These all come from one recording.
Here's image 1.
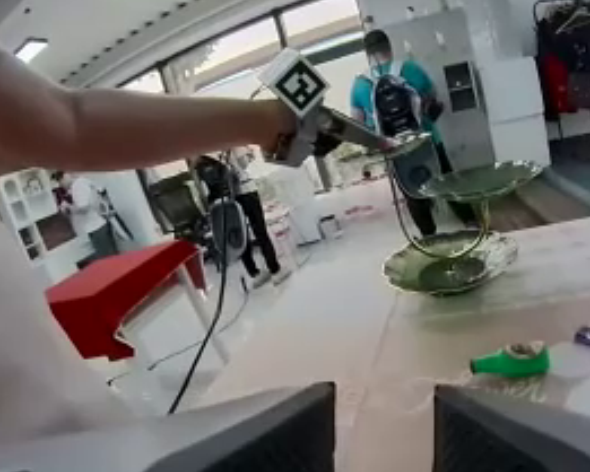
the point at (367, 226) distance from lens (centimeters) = 350
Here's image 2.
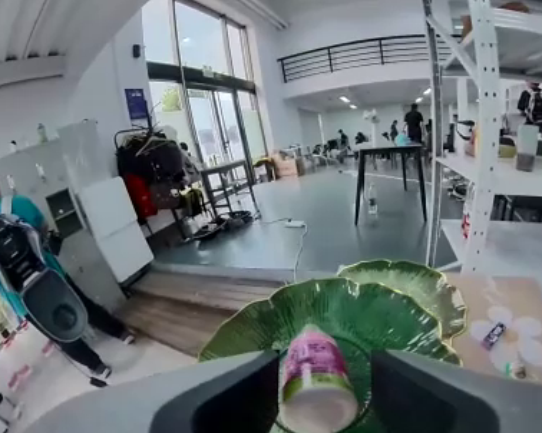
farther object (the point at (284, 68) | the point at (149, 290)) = point at (284, 68)
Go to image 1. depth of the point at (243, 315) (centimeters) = 261
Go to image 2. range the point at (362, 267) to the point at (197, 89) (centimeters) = 510
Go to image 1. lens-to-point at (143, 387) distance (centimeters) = 210
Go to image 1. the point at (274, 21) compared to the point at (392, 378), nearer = point at (392, 378)
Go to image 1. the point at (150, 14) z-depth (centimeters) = 351
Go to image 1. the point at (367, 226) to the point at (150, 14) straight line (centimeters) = 342
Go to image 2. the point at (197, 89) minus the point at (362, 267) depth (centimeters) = 399
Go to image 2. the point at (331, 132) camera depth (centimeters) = 569
